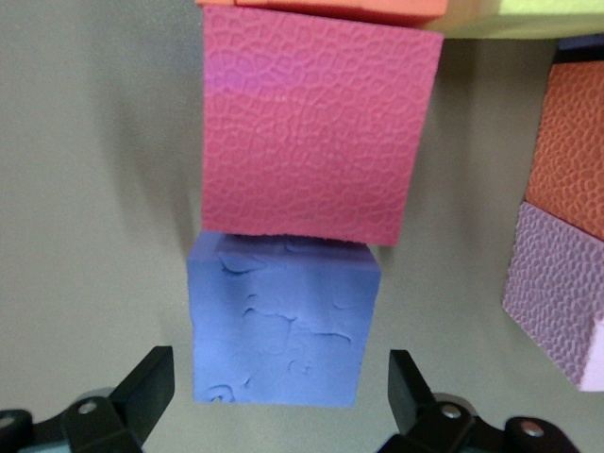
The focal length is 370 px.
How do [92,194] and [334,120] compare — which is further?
[92,194]

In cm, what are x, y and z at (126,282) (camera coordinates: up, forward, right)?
(-2.5, 17.7, -8.7)

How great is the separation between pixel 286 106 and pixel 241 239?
45mm

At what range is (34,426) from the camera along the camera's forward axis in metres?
0.102

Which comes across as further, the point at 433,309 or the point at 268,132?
the point at 433,309

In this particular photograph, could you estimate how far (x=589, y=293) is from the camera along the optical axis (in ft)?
0.432

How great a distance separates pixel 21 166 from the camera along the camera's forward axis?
154 mm

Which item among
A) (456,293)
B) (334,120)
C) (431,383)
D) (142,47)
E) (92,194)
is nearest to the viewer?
(334,120)

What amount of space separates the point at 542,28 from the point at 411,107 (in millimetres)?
57

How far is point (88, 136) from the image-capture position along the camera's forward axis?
15.0 centimetres

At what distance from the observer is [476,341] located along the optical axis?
7.93 inches

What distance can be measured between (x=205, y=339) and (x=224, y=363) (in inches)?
0.44

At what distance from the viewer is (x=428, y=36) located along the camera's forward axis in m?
0.090

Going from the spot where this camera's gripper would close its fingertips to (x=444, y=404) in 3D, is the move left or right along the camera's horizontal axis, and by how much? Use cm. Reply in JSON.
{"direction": "right", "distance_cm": 5.2}

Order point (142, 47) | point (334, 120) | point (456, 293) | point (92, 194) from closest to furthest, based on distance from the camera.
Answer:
point (334, 120)
point (142, 47)
point (92, 194)
point (456, 293)

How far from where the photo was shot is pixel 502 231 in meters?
0.176

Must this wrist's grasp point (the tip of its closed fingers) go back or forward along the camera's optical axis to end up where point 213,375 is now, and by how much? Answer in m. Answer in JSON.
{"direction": "back", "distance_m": 0.040}

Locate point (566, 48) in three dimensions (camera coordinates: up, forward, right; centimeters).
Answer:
(7.0, 14.0, 10.1)

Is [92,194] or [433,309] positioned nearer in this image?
[92,194]

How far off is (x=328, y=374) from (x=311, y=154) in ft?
0.246

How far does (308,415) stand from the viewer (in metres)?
0.217

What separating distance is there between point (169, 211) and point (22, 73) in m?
0.075

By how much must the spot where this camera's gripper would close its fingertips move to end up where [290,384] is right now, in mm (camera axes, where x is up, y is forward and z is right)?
(9, -38, 5)

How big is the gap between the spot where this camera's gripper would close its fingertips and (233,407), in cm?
7.0

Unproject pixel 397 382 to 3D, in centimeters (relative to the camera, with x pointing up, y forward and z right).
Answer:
(-5.6, 13.4, 3.4)

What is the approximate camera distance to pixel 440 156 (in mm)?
160

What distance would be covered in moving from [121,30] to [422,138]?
0.126 metres
